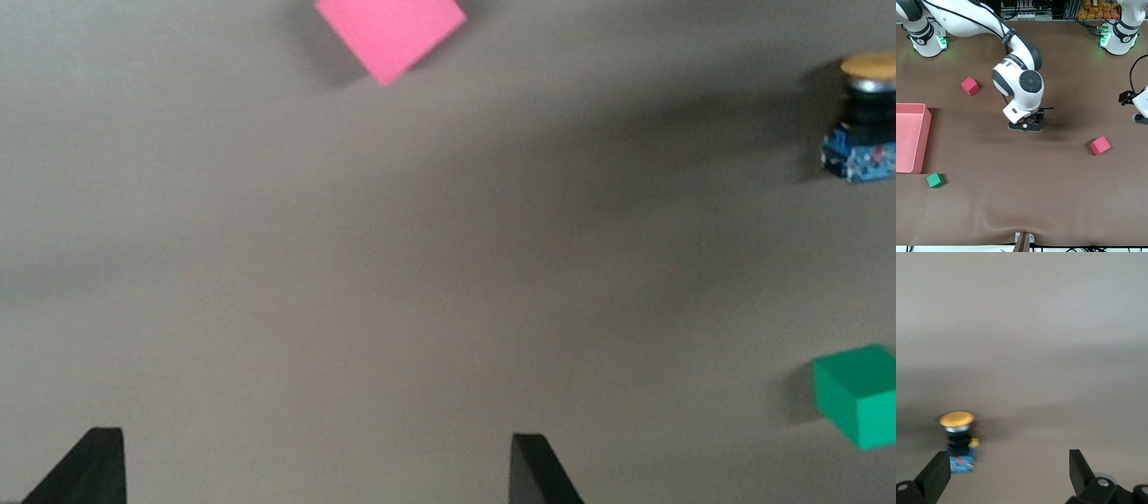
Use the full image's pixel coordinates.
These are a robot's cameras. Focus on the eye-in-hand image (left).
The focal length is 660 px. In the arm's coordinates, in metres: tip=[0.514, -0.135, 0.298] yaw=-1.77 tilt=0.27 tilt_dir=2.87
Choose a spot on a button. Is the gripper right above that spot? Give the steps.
Button: pixel (866, 119)
Where the gripper would land: (351, 160)
Gap right in the image ~ 0.326 m
Gap up in the image ~ 0.026 m
Image right, in the arm's axes = (cos(yaw), sin(yaw)) = (cos(-1.77), sin(-1.77)) = (-0.198, -0.980)
Image up, in the arm's axes = (-sin(yaw), cos(yaw)) = (0.980, -0.198)
Move = gap right * image right + gap up * image up = 0.326 * (-0.198, -0.980) + 0.026 * (0.980, -0.198) = (-0.039, -0.325) m
Goal = tip + move = (0.514, -0.135) + (-0.039, -0.325) = (0.475, -0.460) m
Length of the move = sqrt((-0.039)**2 + (-0.325)**2) = 0.327 m
Lined up (within 0.02 m)? 0.327 >= 0.02, so no
